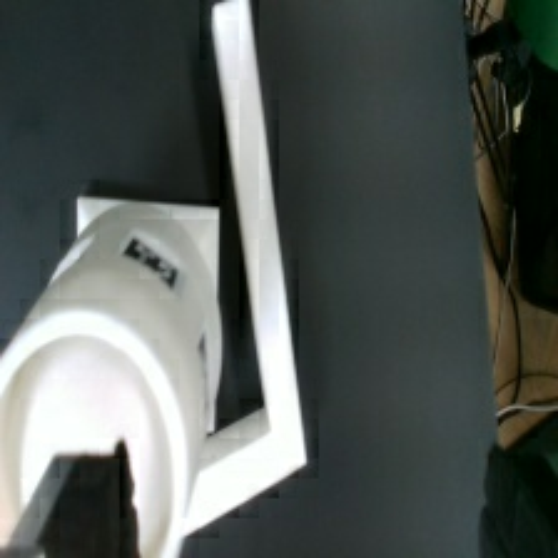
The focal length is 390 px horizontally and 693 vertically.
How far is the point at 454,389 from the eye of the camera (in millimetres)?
309

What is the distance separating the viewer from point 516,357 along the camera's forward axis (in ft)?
3.949

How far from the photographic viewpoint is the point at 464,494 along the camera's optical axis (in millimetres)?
317

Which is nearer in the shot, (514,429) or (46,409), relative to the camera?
(46,409)

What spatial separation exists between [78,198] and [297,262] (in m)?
0.142

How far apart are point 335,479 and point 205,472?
102mm

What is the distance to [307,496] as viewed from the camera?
0.951 ft

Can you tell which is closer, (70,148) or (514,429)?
(70,148)

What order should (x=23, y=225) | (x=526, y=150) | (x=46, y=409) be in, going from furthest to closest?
(x=526, y=150) > (x=23, y=225) > (x=46, y=409)

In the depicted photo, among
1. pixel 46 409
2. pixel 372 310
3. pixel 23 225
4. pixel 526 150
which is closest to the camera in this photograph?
pixel 46 409

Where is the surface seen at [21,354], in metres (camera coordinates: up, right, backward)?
(-0.012, -0.069, -0.104)

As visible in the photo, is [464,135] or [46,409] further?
[464,135]

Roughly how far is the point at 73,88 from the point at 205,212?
89 mm

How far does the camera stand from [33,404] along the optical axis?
0.375 feet

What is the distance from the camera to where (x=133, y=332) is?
111mm

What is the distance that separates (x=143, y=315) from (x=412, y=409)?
0.237m

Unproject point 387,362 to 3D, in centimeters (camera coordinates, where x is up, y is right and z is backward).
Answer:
(-3.7, 7.8, -29.5)

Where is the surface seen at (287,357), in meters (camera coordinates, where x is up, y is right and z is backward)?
(-0.030, 0.003, -0.249)

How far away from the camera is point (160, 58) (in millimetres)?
248

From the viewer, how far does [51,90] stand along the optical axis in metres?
0.237

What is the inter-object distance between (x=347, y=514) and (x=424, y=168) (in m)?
0.156

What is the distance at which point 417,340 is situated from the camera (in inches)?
11.77

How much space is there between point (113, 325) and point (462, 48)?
273mm
